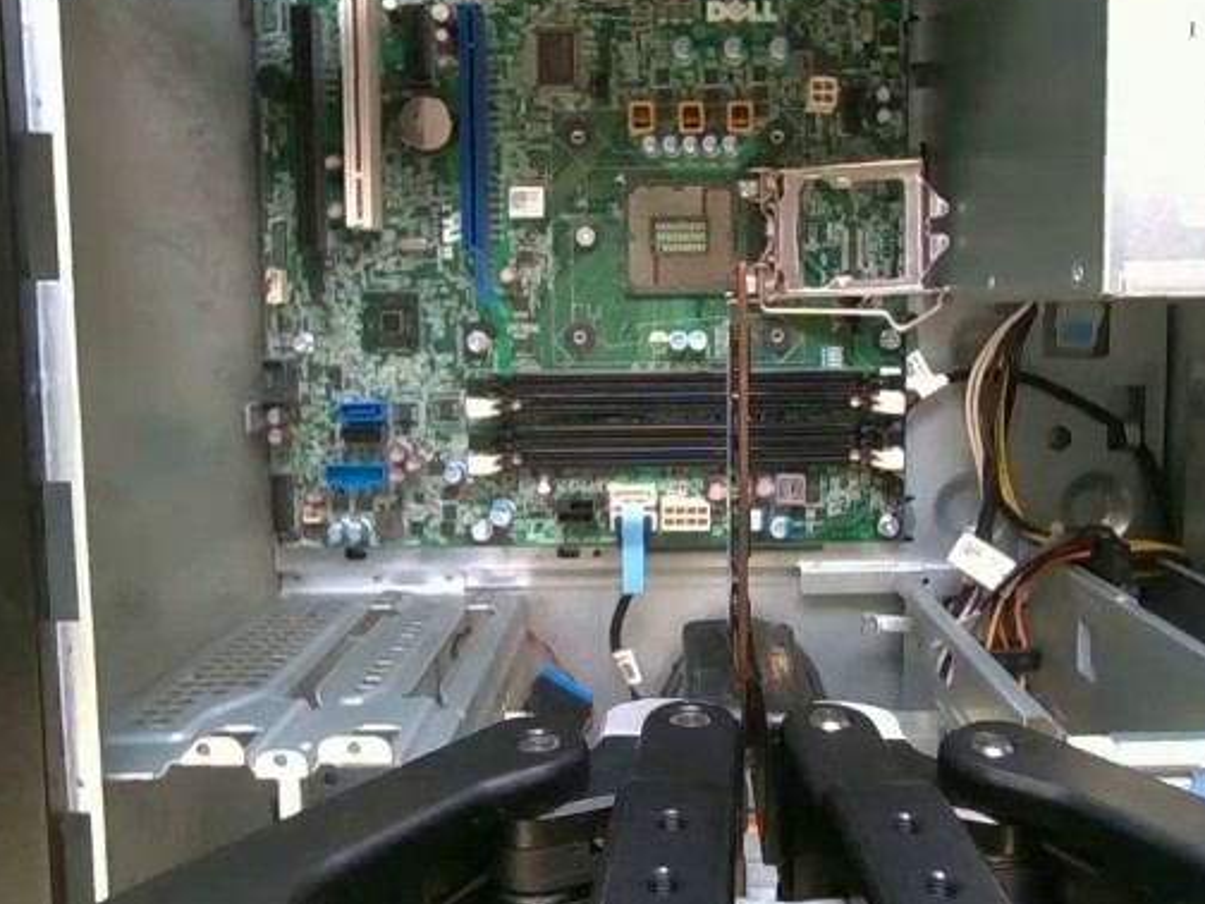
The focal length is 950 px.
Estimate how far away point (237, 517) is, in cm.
34.0
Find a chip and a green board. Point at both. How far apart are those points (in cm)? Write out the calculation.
Chip: pixel (677, 223), depth ≈ 35.6 cm
Green board: pixel (618, 223), depth ≈ 35.7 cm
Difference across the image ≈ 2.3 cm
Depth difference = 35.7 − 35.6 = 0.1 cm
Total distance = √(difference across the image² + depth difference²) = √(2.3² + 0.1²) = 2.3 cm
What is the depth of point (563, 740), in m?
0.111
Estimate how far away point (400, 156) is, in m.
0.353
